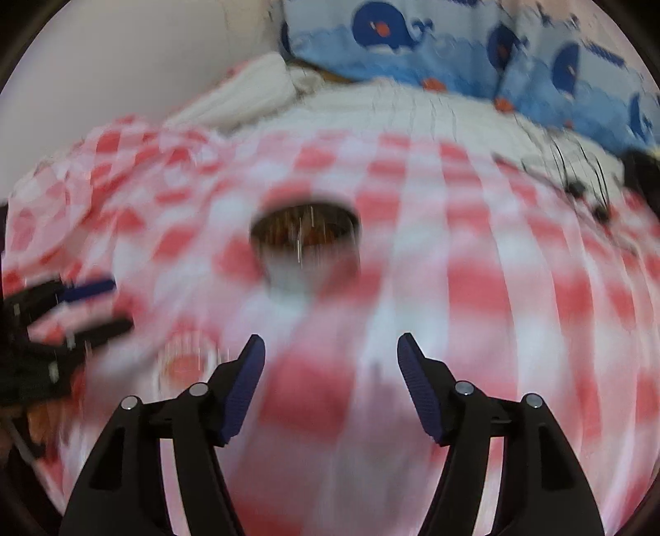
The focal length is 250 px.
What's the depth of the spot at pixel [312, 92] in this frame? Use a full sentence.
From the viewpoint of this photo, the spot at pixel [312, 92] is 71.0cm away.

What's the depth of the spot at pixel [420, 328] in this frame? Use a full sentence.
From the viewpoint of this photo, the spot at pixel [420, 328] is 17.0cm away.

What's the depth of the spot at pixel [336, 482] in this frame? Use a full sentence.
From the viewpoint of this photo, the spot at pixel [336, 482] is 11.1cm away.

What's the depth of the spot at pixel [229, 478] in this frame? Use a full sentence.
From the viewpoint of this photo, the spot at pixel [229, 478] is 11.2cm away.

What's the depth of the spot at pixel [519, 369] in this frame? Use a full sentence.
From the viewpoint of this photo, the spot at pixel [519, 369] is 13.3cm away.

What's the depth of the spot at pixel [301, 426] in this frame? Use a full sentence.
From the viewpoint of this photo, the spot at pixel [301, 426] is 13.8cm away.

